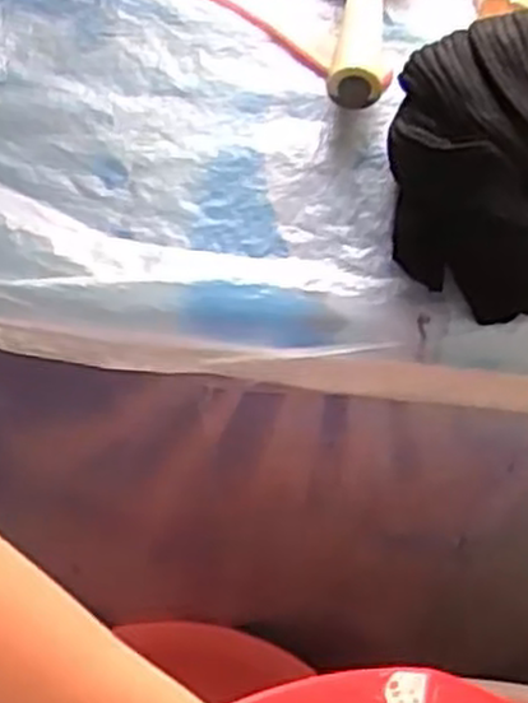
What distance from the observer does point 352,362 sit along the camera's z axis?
0.504 metres

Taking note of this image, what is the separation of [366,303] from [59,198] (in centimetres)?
17.6

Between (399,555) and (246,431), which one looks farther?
(399,555)

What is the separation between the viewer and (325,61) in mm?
565

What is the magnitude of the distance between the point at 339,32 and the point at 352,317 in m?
0.179

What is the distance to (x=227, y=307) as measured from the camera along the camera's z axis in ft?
1.653

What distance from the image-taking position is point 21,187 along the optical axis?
1.757 feet

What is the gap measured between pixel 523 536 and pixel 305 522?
13.7 centimetres

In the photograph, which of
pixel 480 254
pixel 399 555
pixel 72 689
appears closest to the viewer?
pixel 72 689

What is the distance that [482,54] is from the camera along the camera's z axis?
48.0cm

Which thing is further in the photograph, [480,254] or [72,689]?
[480,254]

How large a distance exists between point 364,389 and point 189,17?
9.68 inches

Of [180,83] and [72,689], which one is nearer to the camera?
[72,689]

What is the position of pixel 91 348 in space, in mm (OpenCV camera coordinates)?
(-90, -2, 508)

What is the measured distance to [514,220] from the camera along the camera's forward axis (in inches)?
18.15

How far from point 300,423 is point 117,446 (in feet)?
0.385

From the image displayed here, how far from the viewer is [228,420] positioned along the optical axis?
548mm

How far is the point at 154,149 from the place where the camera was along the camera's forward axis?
544mm

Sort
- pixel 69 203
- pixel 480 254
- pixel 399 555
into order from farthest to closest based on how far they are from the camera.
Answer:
pixel 399 555, pixel 69 203, pixel 480 254

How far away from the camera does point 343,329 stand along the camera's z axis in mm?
508

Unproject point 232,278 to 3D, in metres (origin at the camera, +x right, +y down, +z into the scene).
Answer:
(-0.016, -0.038, 0.508)

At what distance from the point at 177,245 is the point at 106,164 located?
0.215 feet

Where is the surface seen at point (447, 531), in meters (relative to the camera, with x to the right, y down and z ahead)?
(0.116, 0.114, 0.625)
